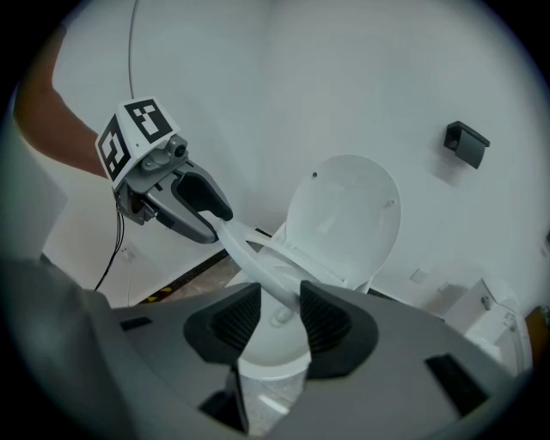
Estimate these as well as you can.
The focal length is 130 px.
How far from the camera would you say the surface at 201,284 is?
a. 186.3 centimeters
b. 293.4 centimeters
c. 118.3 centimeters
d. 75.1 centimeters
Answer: d
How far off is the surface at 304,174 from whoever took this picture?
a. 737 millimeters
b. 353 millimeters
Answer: a
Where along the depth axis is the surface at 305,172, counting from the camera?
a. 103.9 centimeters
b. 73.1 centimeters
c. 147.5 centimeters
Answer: b
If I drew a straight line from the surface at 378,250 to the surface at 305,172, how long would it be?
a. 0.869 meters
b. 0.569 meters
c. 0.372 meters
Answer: b
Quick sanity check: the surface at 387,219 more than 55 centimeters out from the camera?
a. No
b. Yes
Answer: a
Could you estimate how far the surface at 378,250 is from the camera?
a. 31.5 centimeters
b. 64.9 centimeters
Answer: a
